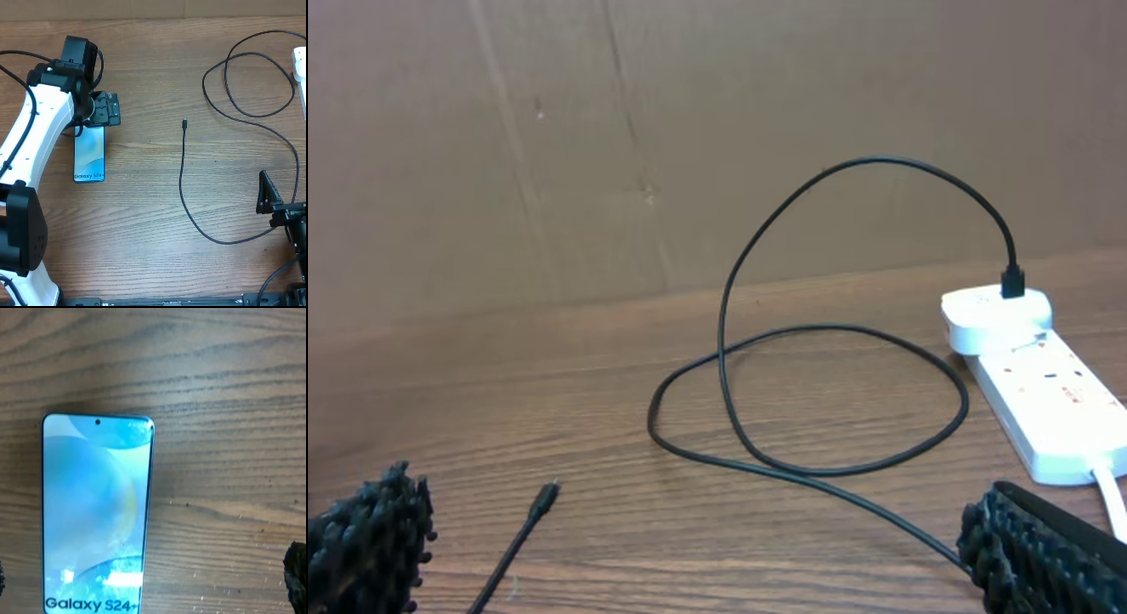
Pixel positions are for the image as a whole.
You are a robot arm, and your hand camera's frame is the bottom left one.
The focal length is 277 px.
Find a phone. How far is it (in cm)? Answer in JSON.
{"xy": [97, 512], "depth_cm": 19.6}
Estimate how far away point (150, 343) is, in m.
0.18
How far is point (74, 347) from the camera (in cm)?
18.2
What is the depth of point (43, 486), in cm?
19.3
